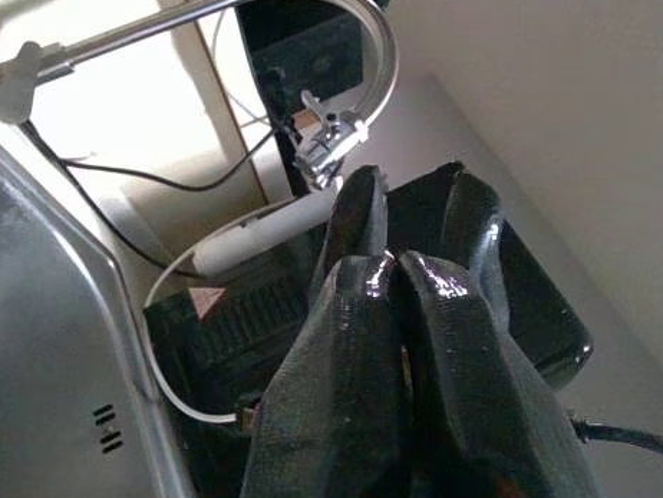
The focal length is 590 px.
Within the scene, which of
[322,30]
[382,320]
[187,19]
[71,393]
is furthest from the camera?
[322,30]

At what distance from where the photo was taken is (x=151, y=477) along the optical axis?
0.543 meters

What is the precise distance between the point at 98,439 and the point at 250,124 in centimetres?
37.8

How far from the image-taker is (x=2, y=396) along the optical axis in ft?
1.857

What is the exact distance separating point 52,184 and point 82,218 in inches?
2.47

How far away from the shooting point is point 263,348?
0.679 meters

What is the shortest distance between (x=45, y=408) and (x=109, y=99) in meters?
0.318

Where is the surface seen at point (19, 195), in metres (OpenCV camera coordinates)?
(-0.276, -0.047, 0.508)

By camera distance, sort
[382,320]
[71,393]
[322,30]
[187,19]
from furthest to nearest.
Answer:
[322,30], [71,393], [187,19], [382,320]

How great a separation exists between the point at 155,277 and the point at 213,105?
0.252 metres

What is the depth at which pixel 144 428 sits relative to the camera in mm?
567

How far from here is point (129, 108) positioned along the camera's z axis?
626 millimetres

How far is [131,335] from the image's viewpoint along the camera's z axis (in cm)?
63.2

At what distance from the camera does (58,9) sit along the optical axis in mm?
500

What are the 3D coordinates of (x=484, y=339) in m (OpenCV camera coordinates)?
(0.018, 0.011, 0.069)

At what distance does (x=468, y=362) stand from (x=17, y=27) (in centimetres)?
56.0

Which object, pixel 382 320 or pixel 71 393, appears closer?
pixel 382 320

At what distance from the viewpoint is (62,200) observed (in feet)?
1.983

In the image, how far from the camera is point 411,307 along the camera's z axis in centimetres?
7.7

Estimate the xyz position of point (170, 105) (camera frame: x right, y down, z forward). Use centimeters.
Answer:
(-18.3, -16.2, 64.8)

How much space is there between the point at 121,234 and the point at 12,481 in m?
0.309

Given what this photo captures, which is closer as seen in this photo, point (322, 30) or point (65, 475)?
point (65, 475)
